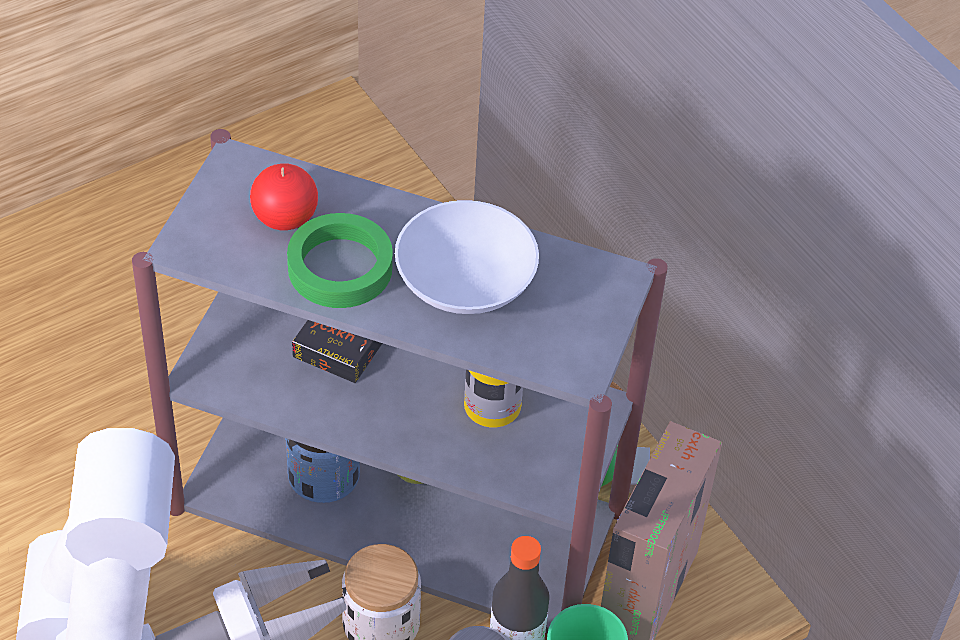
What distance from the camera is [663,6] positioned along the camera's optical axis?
8.168ft

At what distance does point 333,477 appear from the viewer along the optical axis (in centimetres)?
232.0

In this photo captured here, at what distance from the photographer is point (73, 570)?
205.9cm

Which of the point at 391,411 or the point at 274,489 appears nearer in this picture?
the point at 391,411

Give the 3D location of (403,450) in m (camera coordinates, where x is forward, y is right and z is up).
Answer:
(2.152, -0.081, -0.138)

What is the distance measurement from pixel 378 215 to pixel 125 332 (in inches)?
22.76

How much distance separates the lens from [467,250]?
2042mm

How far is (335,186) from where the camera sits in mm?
2095

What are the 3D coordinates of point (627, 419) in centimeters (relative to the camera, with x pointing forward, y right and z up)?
(220.2, 16.0, -10.8)

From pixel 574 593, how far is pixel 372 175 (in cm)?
76.0

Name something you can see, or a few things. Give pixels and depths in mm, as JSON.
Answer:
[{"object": "box", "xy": [660, 530], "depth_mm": 2109}, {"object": "jar", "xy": [381, 594], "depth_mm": 2183}]

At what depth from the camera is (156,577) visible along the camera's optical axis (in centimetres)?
230.6

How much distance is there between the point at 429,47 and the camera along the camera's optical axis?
12.793 feet

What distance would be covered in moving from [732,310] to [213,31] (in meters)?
0.76

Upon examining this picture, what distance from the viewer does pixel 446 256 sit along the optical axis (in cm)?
203.6

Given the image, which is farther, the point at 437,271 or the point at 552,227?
the point at 552,227

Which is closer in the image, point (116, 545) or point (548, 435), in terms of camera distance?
point (116, 545)

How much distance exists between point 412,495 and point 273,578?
0.892 feet
